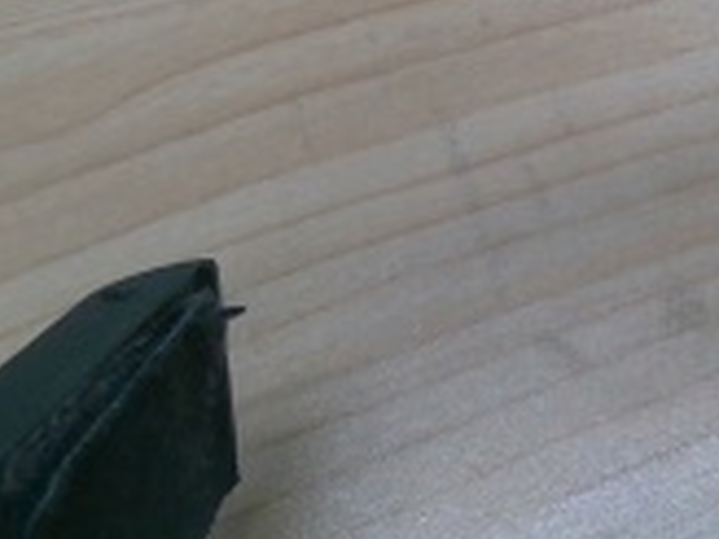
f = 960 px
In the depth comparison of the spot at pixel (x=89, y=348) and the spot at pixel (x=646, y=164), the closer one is the spot at pixel (x=89, y=348).
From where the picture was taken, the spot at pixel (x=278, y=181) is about 13.1 cm away.
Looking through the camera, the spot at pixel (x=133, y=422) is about 7.5 cm away.
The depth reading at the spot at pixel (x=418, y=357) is 11.6 cm.
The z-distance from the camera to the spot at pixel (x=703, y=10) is 13.6 cm.
